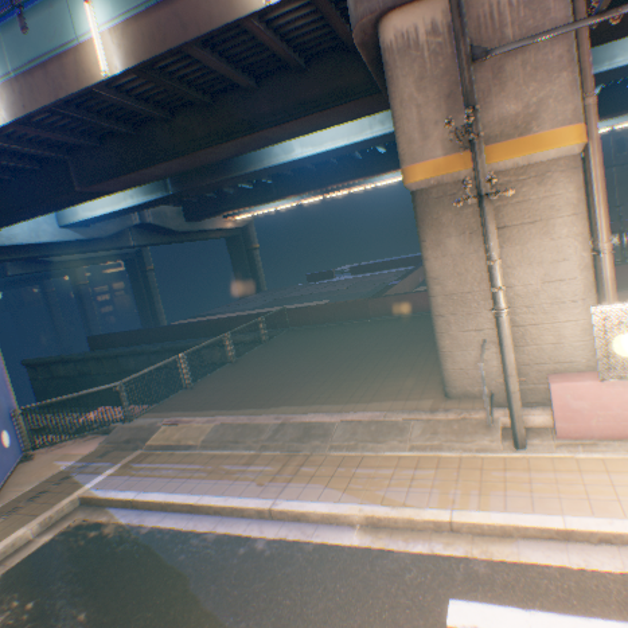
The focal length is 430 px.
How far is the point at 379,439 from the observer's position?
8260 mm

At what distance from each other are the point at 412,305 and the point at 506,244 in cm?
1044

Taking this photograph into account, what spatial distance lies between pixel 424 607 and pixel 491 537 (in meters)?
1.36

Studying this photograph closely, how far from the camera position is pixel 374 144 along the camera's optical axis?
63.0ft

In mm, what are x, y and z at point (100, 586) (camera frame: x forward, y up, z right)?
(6420, -3880, -3024)

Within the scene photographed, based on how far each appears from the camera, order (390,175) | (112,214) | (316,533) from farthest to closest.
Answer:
(390,175), (112,214), (316,533)

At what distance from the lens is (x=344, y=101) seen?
12598mm

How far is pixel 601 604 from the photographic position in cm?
439

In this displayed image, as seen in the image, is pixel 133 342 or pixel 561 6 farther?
pixel 133 342

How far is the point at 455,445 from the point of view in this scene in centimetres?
752

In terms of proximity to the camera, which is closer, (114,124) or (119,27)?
(119,27)

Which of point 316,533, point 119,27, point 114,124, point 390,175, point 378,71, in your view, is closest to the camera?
point 316,533

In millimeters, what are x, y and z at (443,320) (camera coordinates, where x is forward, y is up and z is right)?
(8835, -133, 2705)

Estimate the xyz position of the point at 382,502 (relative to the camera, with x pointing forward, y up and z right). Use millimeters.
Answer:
(6501, -2813, 1046)

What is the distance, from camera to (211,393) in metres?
13.2

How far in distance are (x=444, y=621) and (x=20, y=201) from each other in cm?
2164

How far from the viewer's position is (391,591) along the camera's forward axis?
517cm

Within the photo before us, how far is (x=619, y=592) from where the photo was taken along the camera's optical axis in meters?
4.47

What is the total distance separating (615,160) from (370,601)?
49273 mm

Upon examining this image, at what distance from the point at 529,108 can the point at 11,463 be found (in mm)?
13418

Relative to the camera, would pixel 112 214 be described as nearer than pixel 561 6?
No

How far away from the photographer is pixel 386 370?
1187 cm

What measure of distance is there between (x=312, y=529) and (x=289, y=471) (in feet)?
5.03
